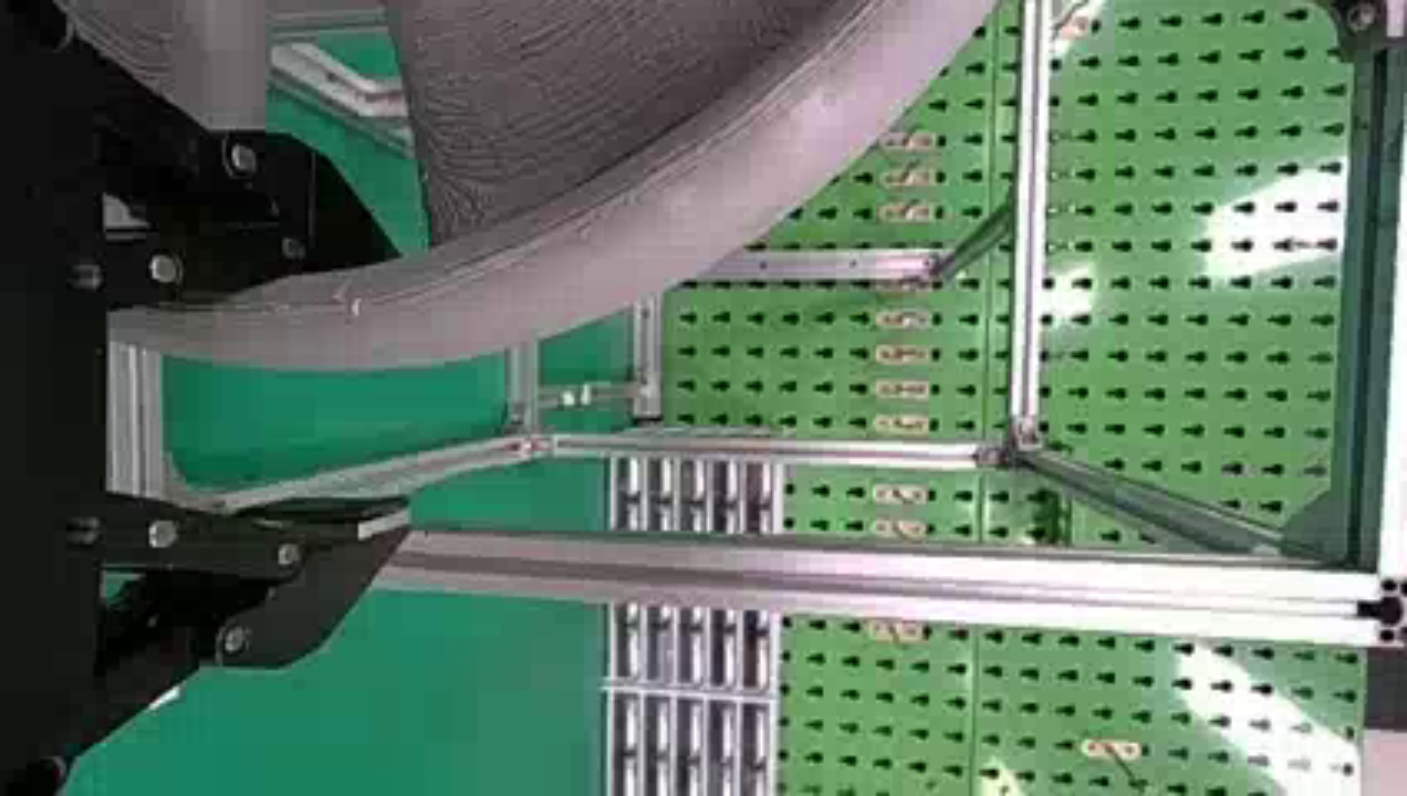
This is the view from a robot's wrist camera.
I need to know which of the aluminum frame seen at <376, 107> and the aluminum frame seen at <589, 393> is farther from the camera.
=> The aluminum frame seen at <589, 393>
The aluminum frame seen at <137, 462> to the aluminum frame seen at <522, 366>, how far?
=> 14.5 inches
